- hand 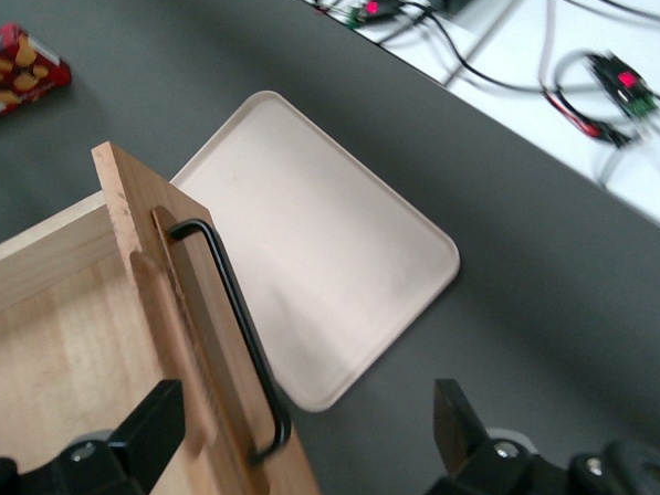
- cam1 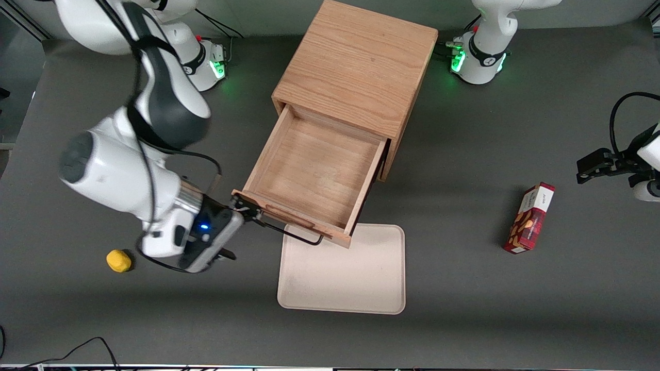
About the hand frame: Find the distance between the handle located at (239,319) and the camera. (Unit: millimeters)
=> 231
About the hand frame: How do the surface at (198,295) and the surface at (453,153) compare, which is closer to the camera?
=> surface at (198,295)
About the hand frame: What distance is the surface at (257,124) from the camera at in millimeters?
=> 615
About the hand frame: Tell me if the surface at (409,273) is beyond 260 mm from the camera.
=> Yes.
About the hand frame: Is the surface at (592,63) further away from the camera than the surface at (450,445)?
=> Yes.
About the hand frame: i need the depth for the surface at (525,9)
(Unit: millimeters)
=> 562
